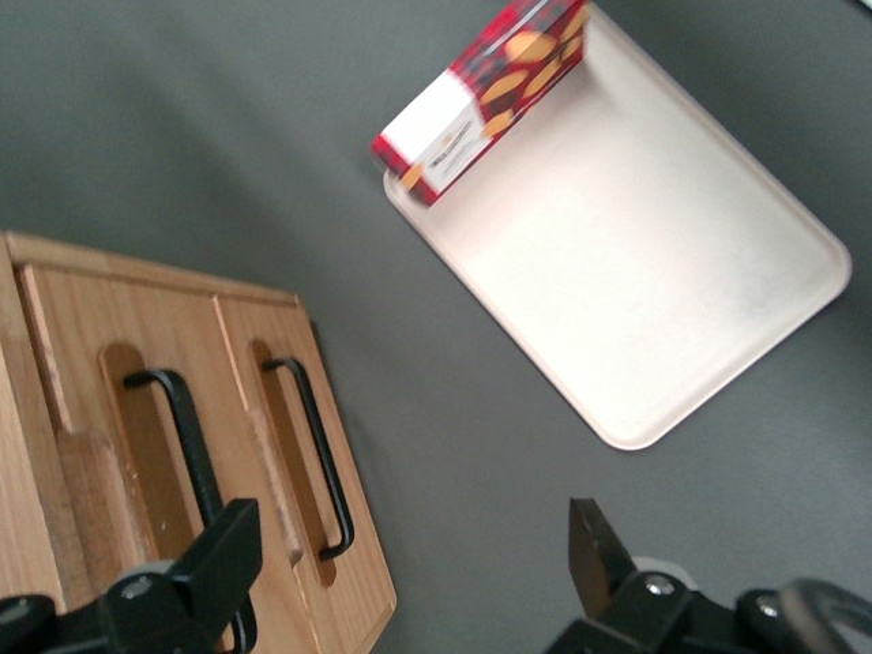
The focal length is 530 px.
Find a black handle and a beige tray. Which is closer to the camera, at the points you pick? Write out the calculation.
Black handle: at (304, 387), depth ≈ 43.4 cm
Beige tray: at (641, 255), depth ≈ 49.8 cm
Compare the depths: 43.4 < 49.8
Closer to the camera: black handle
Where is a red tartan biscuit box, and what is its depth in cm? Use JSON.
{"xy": [532, 44], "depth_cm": 42.2}
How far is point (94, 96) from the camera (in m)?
0.64
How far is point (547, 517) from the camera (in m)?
0.52
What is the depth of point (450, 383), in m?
0.54
